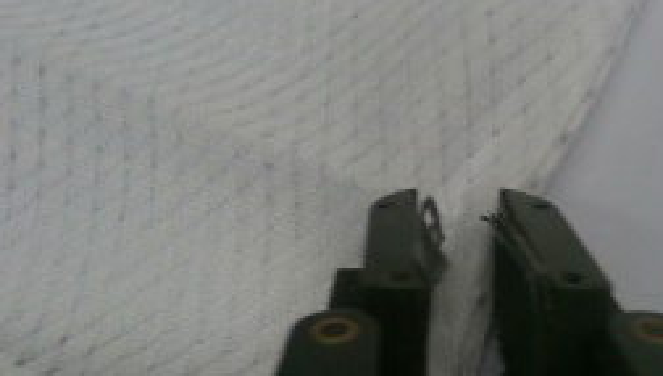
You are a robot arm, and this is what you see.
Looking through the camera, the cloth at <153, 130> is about 162mm away.
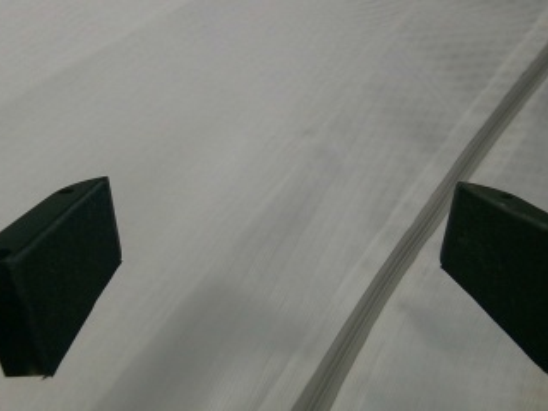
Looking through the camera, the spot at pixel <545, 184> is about 227mm away.
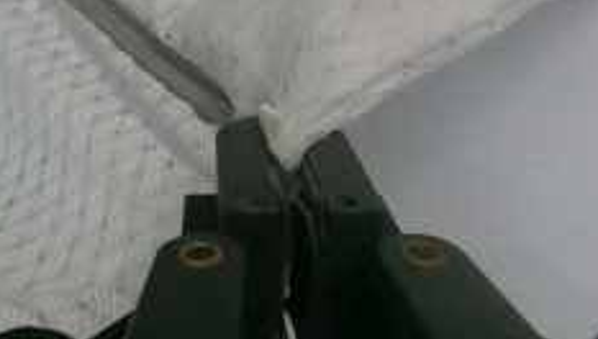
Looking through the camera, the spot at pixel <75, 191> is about 134mm away.
